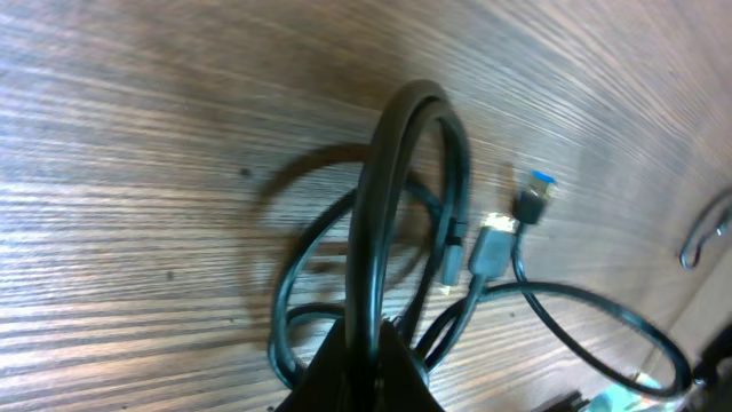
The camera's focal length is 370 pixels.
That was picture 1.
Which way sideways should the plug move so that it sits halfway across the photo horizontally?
left
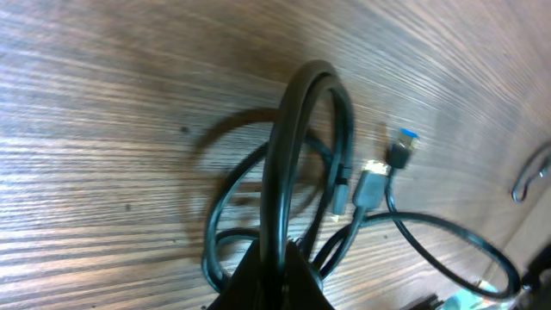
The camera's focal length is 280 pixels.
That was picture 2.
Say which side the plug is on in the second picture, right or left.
right
